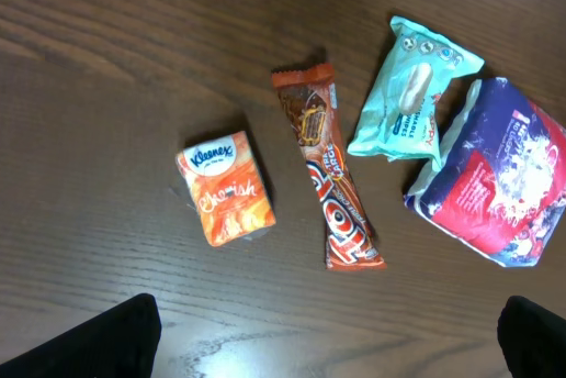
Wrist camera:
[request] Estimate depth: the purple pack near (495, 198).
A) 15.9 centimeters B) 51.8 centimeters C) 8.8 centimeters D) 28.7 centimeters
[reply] D)
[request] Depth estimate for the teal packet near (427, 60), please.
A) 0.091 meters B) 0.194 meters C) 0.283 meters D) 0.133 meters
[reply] C)
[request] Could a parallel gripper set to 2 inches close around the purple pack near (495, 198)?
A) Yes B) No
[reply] B)
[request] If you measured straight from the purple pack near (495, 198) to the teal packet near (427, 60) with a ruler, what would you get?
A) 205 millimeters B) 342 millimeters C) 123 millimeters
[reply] C)
